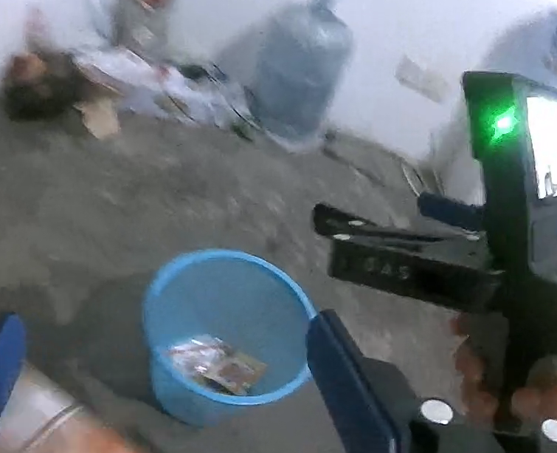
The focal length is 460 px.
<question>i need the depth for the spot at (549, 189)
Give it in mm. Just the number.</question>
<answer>183</answer>
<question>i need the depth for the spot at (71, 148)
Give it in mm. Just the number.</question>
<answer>1035</answer>
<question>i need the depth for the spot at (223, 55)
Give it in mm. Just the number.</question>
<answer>1416</answer>
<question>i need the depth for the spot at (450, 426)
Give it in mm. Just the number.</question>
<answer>80</answer>
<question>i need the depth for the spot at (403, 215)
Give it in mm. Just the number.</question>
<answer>1328</answer>
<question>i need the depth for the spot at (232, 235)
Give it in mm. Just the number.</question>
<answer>1032</answer>
